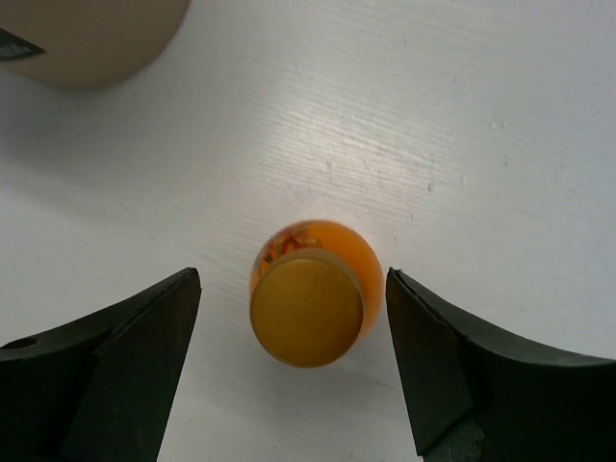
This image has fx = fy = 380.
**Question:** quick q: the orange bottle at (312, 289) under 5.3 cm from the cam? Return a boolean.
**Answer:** False

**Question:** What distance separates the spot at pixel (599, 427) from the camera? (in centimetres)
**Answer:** 5 cm.

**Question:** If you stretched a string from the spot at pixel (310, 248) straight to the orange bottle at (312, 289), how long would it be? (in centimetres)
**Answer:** 3 cm.

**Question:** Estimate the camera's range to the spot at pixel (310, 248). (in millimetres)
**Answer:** 151 mm.

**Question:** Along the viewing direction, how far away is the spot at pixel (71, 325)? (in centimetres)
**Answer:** 9 cm.

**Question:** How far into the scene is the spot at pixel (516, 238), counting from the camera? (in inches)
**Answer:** 9 in.

